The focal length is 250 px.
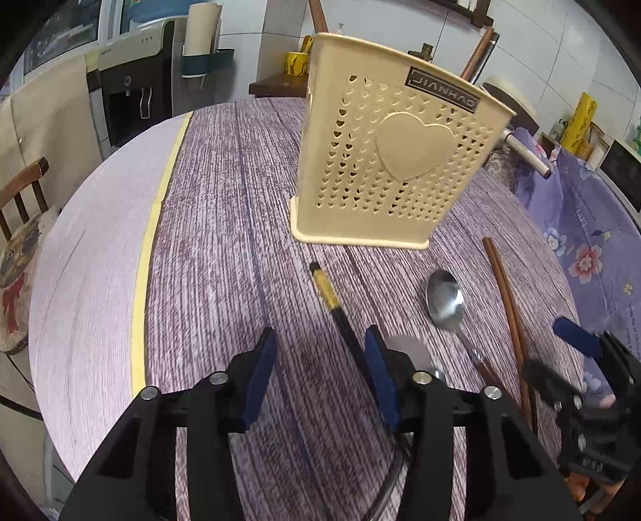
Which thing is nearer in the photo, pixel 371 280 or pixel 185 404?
pixel 185 404

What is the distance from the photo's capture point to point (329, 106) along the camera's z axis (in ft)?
0.367

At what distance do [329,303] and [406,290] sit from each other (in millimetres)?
68

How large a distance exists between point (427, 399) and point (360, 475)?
0.086 m

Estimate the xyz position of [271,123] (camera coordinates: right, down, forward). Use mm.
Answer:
(-82, -242, 351)

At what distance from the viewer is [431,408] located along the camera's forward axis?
6.0 cm

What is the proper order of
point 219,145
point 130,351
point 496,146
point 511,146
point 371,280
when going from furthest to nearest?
1. point 496,146
2. point 511,146
3. point 219,145
4. point 371,280
5. point 130,351

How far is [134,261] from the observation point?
0.511ft

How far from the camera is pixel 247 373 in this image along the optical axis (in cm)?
8.2

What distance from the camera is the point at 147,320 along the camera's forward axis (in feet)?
0.436

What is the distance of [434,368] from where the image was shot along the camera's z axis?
0.150 meters

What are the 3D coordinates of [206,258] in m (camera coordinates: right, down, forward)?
(-0.087, -0.008, 0.172)

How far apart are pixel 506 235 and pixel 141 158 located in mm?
530

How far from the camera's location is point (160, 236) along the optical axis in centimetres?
17.5

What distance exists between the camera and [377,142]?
0.132 metres

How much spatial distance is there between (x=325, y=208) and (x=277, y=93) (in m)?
0.655

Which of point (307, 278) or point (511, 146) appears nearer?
point (307, 278)

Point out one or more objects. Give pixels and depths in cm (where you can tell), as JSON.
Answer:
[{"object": "gold band", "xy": [333, 304]}, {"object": "wooden chair", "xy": [21, 192]}, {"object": "water dispenser", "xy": [132, 92]}, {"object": "cream perforated utensil holder", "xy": [401, 161], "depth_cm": 14.3}]
